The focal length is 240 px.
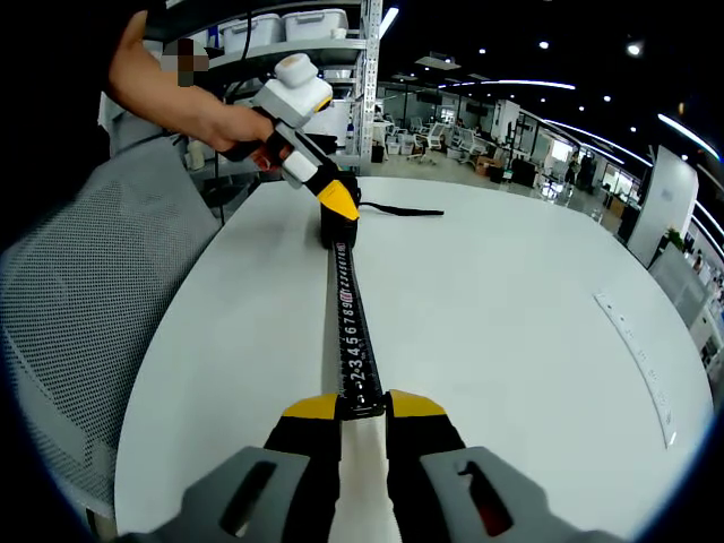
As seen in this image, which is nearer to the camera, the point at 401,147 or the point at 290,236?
the point at 290,236

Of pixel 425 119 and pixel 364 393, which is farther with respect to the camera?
pixel 425 119

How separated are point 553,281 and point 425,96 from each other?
20.721 ft

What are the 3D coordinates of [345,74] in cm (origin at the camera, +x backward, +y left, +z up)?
(-153.4, 18.4, 182.8)

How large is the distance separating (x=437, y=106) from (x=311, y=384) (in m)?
6.520

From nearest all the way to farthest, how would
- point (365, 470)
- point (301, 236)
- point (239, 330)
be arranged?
1. point (365, 470)
2. point (239, 330)
3. point (301, 236)

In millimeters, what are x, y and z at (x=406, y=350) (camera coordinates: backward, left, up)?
(-191, -33, -58)

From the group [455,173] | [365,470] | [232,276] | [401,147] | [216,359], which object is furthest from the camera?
[401,147]

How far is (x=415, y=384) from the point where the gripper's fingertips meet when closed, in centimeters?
5.5

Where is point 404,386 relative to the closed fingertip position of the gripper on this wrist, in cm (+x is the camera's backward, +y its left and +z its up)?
(-3.9, -2.4, -1.8)

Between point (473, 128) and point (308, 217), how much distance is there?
632.2 cm

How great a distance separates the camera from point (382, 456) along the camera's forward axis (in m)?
0.123

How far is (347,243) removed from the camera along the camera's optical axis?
0.911 feet

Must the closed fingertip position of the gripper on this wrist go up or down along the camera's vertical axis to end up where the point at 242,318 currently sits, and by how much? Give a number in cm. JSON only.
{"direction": "up", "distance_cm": 2.5}

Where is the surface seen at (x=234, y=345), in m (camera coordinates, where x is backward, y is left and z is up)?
(-0.179, 0.113, -0.057)

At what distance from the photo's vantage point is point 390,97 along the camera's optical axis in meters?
4.560

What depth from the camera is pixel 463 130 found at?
4.401 m

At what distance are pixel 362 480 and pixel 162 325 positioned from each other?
0.236 meters

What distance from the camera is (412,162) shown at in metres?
4.216

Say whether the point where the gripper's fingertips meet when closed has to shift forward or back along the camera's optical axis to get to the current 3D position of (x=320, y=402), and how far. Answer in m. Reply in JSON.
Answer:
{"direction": "back", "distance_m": 0.035}

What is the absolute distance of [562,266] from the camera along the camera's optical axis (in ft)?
1.037

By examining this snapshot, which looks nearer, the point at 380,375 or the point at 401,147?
the point at 380,375

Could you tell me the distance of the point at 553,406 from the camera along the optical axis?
13.9 cm

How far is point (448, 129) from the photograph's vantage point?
4.566 metres

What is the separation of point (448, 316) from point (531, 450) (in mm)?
151

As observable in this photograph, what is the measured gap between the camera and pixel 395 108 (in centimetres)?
469.5

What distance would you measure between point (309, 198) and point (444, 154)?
547.1cm
